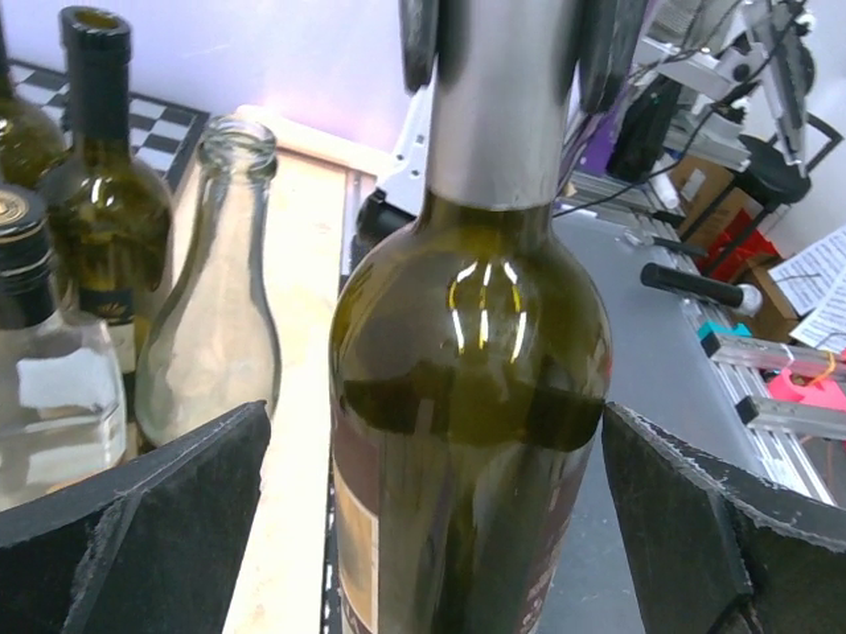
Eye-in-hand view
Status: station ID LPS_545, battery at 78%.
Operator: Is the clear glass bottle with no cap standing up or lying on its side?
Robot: It is standing upright.
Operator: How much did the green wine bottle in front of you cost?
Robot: I can't tell the bottle's price from what I see.
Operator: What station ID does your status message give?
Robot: LPS_545
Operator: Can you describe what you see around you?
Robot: A dark green wine bottle is right in front of me, between two dark gripper fingers, with more glass bottles standing to the left. Behind it are a grey work surface with metal rails, cables and equipment, and a dark stool and cardboard boxes are in the background at the right.
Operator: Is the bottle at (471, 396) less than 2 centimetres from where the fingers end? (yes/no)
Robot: No
